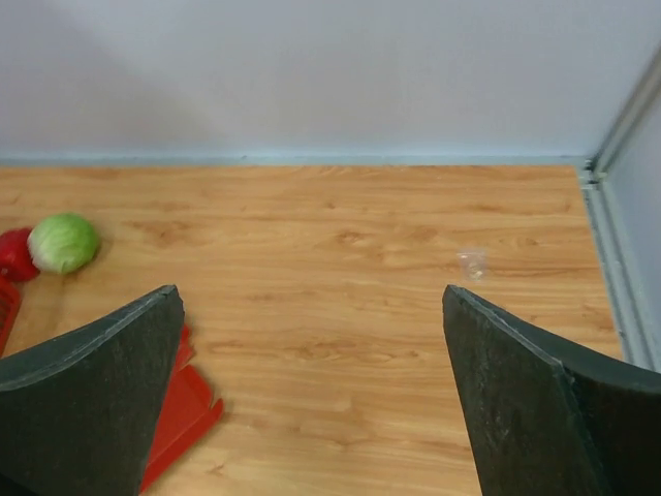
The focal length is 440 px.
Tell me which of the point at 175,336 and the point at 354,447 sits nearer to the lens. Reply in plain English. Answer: That's the point at 175,336.
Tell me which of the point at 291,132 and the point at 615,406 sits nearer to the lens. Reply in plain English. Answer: That's the point at 615,406.
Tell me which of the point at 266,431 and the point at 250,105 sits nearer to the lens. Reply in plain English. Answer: That's the point at 266,431.
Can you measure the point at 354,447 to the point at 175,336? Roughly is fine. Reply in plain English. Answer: It's about 468 mm.
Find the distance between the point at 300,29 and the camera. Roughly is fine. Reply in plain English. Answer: Depth: 604 mm.
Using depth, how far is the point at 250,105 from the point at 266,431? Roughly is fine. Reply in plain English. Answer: Approximately 499 mm.
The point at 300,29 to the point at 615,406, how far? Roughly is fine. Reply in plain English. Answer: It's about 633 mm.
